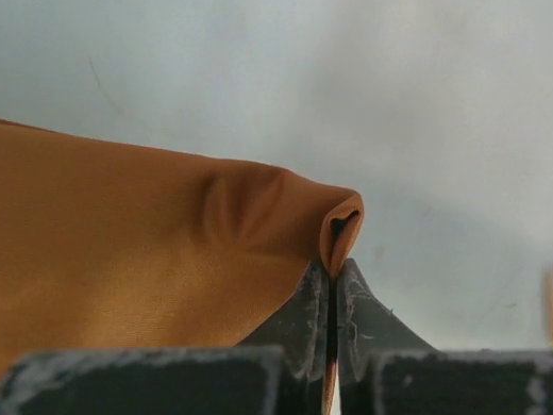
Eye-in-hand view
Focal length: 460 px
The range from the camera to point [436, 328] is 18.4in.
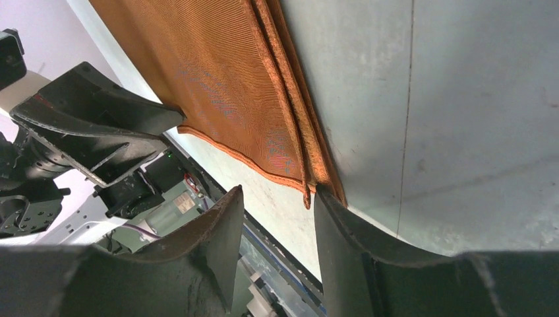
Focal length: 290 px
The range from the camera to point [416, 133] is 3.2in.
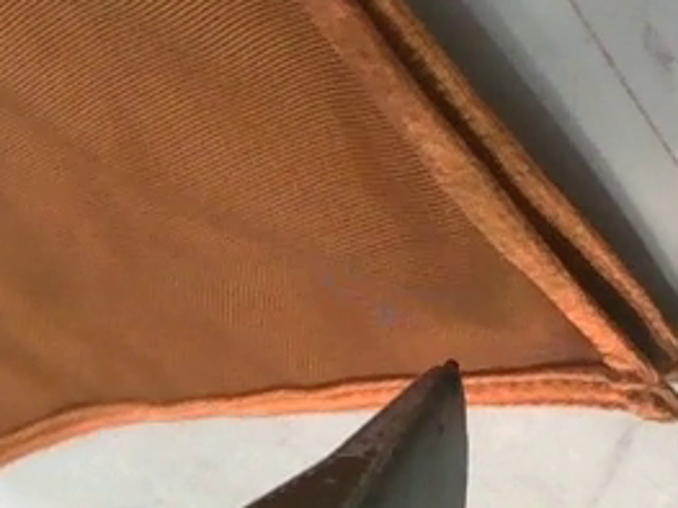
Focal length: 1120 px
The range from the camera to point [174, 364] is 8.9in.
